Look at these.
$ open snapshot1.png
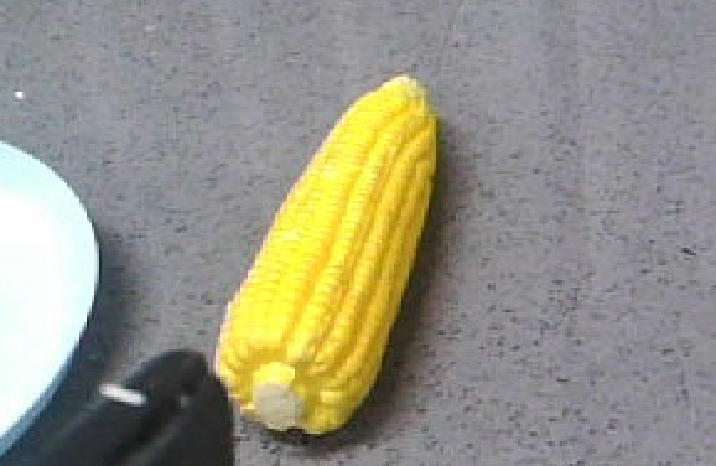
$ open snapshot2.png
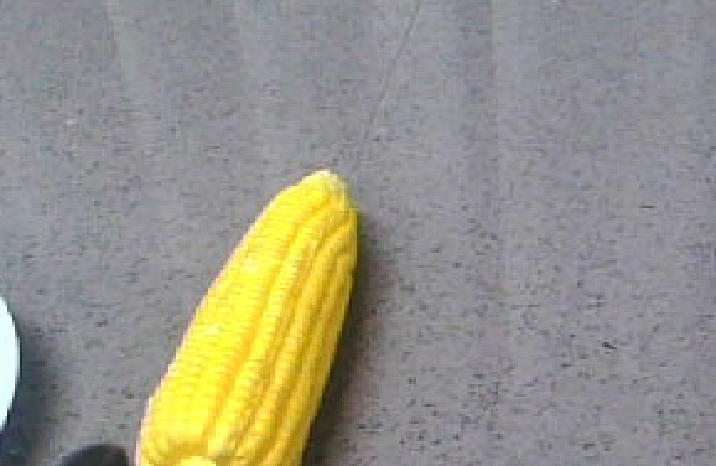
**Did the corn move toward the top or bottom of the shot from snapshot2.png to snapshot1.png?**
Top.

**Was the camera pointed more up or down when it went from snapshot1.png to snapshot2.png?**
Up.

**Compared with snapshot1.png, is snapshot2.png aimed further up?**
Yes.

